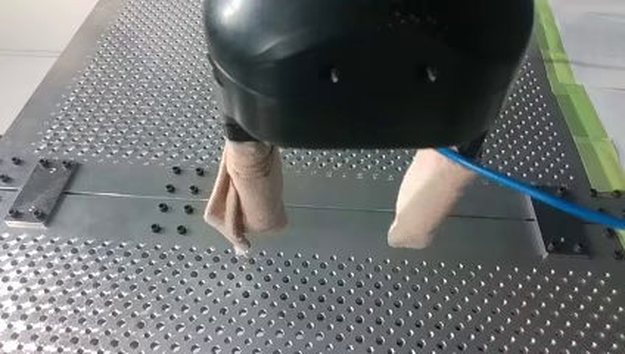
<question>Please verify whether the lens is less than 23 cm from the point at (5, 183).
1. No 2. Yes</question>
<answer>1</answer>
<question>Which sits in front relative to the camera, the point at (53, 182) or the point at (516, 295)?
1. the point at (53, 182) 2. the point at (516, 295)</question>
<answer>2</answer>
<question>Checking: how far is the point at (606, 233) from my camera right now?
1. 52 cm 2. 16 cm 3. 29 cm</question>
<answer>1</answer>
